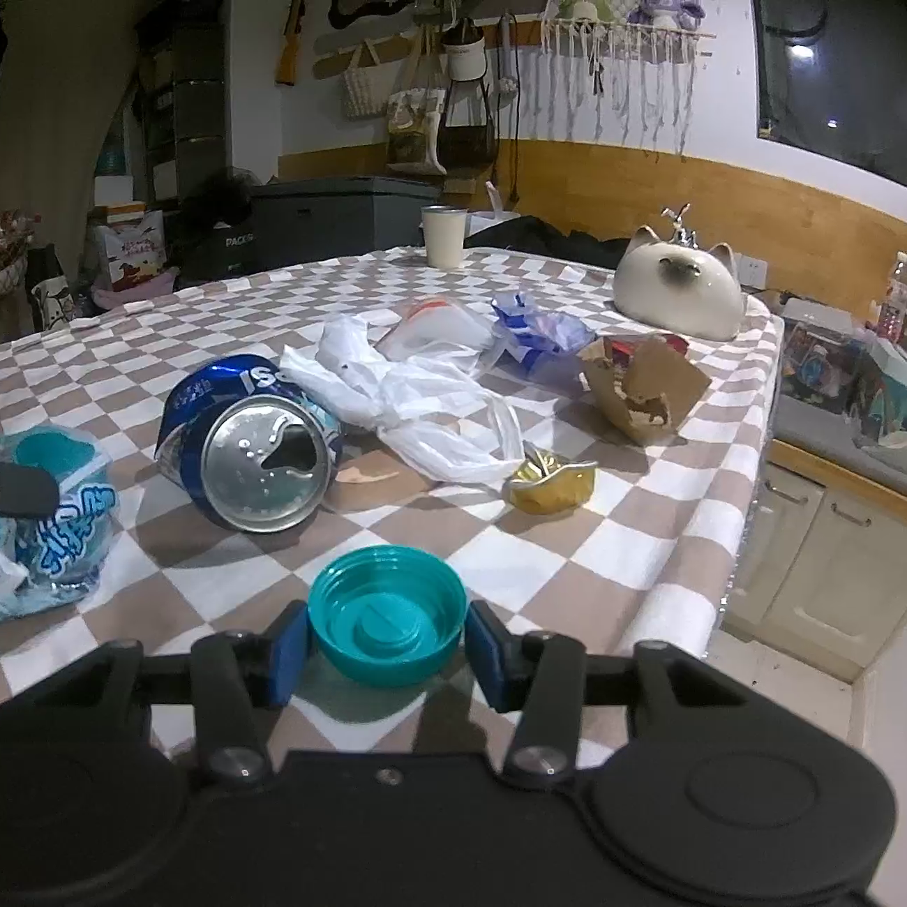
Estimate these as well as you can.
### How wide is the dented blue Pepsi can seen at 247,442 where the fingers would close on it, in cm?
6.6 cm

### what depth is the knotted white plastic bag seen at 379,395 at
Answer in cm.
23.9 cm

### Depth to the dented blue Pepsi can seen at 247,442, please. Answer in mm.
200 mm

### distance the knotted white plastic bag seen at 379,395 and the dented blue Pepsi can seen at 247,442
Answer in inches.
2.7 in

